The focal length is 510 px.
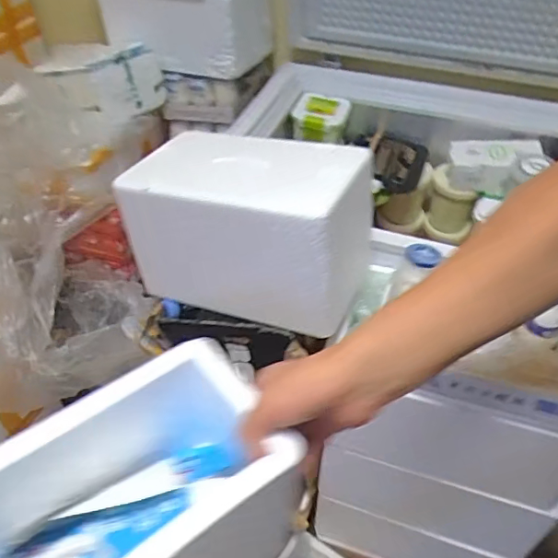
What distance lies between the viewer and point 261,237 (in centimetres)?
57.3

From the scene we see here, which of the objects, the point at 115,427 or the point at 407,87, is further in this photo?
the point at 407,87

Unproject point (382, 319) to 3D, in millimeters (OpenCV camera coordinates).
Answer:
(73, 28, 361)

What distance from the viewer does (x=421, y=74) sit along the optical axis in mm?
1124

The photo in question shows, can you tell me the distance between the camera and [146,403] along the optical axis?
0.437 meters

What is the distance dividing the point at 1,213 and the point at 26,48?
608mm

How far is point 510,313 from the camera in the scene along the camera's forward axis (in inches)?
14.12

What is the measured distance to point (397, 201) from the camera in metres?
1.171

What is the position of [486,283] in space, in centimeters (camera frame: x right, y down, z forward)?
(14.2, 0.3, 35.2)

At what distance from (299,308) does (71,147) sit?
2.161ft

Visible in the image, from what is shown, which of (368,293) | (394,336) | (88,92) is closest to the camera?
(394,336)

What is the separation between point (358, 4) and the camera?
1111 millimetres

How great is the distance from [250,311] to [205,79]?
71.9cm

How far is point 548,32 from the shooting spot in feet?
1.590

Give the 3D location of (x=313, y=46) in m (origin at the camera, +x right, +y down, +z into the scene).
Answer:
(0.082, -0.555, 1.226)

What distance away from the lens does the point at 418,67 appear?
3.679ft

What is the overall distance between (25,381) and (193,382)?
0.637m

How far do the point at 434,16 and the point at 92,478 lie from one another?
1056 mm

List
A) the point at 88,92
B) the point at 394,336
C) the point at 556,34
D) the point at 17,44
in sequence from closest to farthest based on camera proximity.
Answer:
the point at 394,336 < the point at 556,34 < the point at 88,92 < the point at 17,44

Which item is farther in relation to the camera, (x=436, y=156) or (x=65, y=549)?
(x=436, y=156)

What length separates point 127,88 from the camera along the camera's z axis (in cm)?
108.3

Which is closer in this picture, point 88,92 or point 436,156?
point 88,92

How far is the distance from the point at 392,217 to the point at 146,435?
0.874 metres
